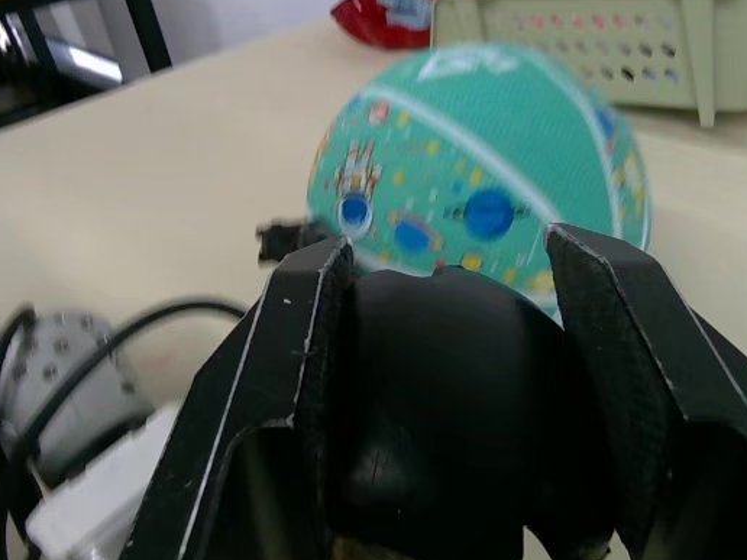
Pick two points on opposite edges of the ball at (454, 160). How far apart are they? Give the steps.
True size ~ 15.0 cm
Edge pixels: (329, 131), (649, 206)
Apparent size = sqrt((649 - 329)**2 + (206 - 131)**2) = 329 px
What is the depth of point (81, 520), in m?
0.16
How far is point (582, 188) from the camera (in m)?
0.23
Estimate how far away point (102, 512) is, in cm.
15.8
